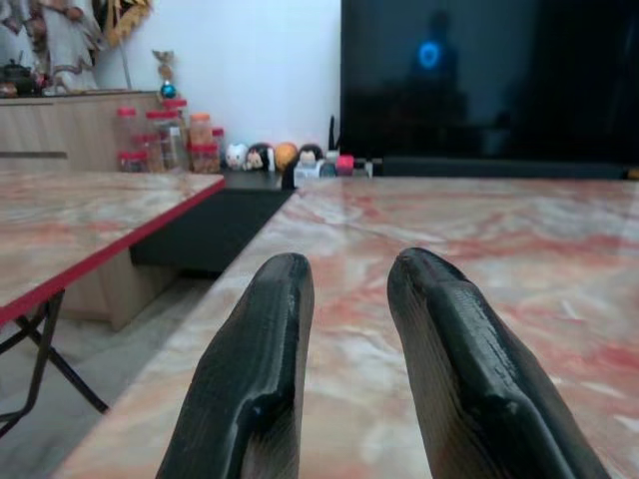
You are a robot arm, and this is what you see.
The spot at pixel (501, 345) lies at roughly 6.4 centimetres from the camera.
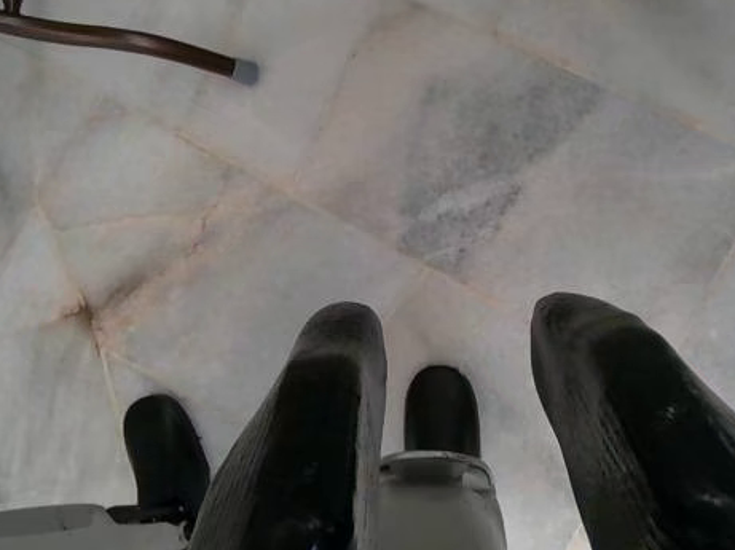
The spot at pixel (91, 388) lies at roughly 70.2 centimetres from the camera.
